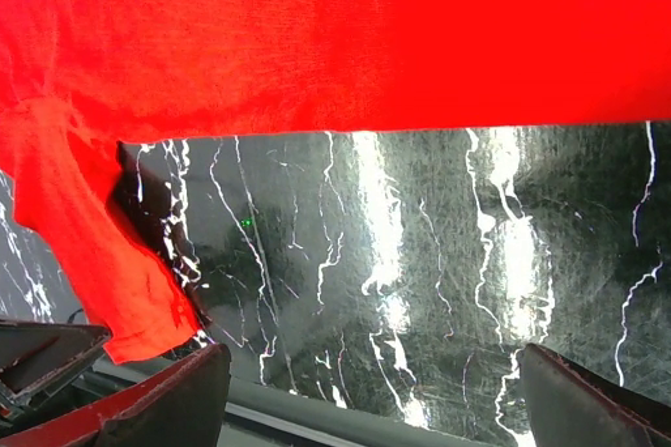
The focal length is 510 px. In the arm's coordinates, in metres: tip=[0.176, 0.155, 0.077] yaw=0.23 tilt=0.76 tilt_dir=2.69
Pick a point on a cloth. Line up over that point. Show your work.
Cloth: at (80, 62)
Where the gripper would land: (478, 283)
Gap right in the image ≈ -0.249 m
Gap up in the image ≈ 0.081 m
Image right, in the arm's axes = (cos(yaw), sin(yaw)) = (cos(0.23), sin(0.23)) = (0.974, 0.228)
Image up, in the arm's axes = (-sin(yaw), cos(yaw)) = (-0.228, 0.974)
Move = gap right × image right + gap up × image up = -0.249 × (0.974, 0.228) + 0.081 × (-0.228, 0.974) = (-0.261, 0.022) m
New position = tip + move = (0.176, 0.155) + (-0.261, 0.022) = (-0.085, 0.177) m
Distance to move = √((-0.261)² + 0.022²) = 0.262 m
Lined up before moving (within 0.02 m)? 0.262 ≥ 0.02, so no
